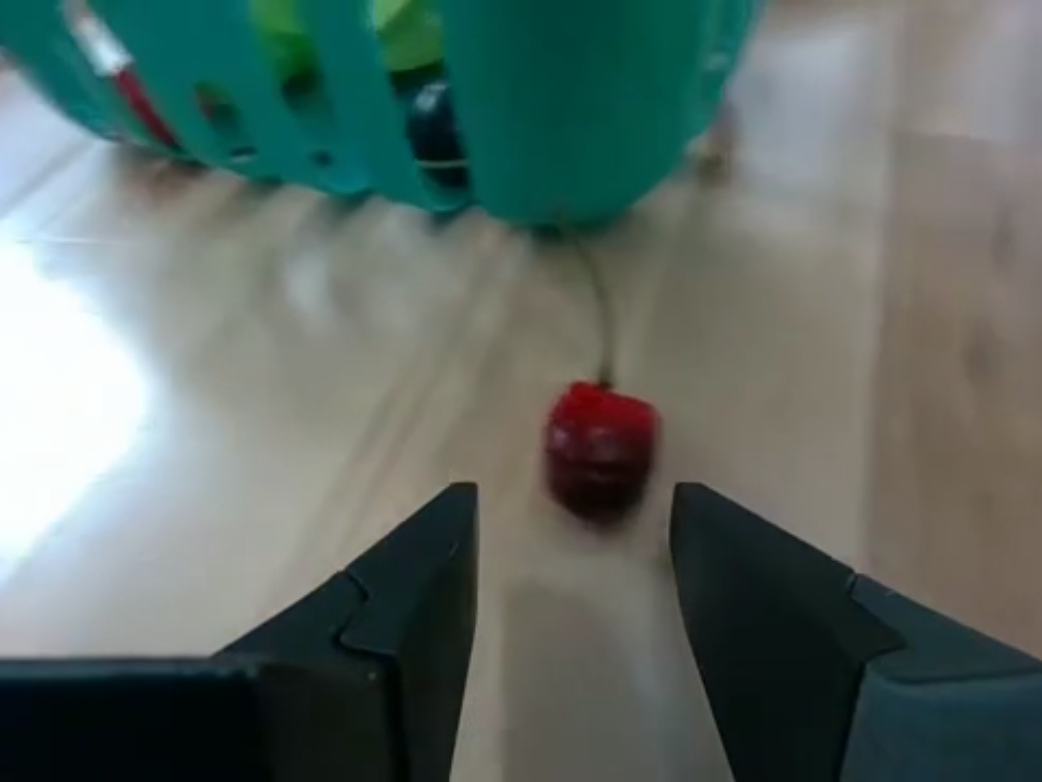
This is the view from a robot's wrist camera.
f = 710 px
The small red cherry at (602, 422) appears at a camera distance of 113mm.
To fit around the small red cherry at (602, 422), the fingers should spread 18mm.
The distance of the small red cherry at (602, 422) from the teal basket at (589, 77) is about 61mm.
